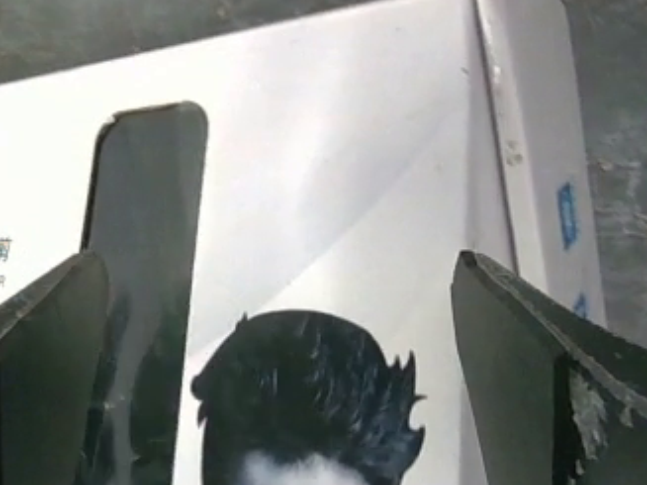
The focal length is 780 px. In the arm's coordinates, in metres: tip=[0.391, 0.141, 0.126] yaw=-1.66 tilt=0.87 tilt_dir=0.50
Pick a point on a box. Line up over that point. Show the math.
Box: at (289, 177)
Going straight down, the gripper lands at: (350, 238)
Gap right in the picture ~ -0.019 m
Gap up in the picture ~ 0.010 m
Picture right, in the arm's axes = (cos(yaw), sin(yaw)) = (cos(-1.66), sin(-1.66)) = (-0.089, -0.996)
Picture up, in the arm's axes = (-sin(yaw), cos(yaw)) = (0.996, -0.089)
Move = gap right * picture right + gap up * picture up = -0.019 * (-0.089, -0.996) + 0.010 * (0.996, -0.089) = (0.012, 0.018) m
Target = tip + move = (0.391, 0.141) + (0.012, 0.018) = (0.403, 0.159) m
Length of the move = sqrt(0.012**2 + 0.018**2) = 0.022 m
Lined up already (within 0.02 m)? 0.022 >= 0.02, so no
